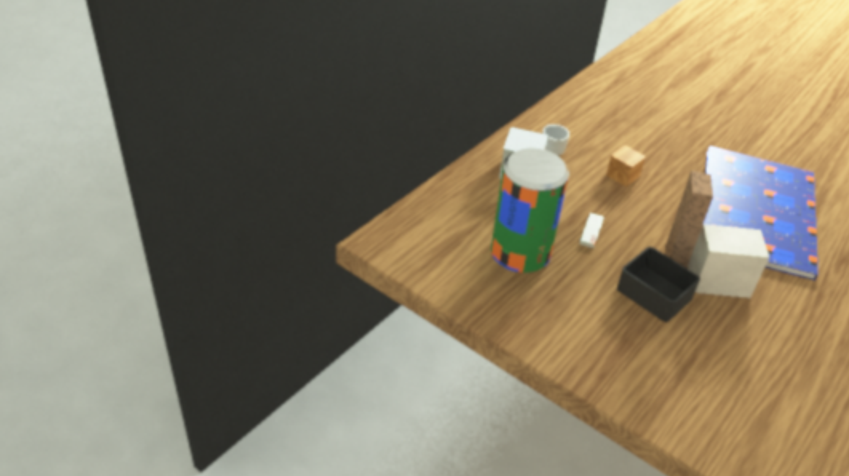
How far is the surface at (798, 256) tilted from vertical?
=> 90°
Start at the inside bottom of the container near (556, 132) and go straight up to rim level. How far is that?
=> 0.023 m
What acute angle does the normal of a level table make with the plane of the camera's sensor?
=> 43°
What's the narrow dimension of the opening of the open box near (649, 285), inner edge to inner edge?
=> 0.051 m
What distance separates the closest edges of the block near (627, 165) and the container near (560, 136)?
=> 0.062 m
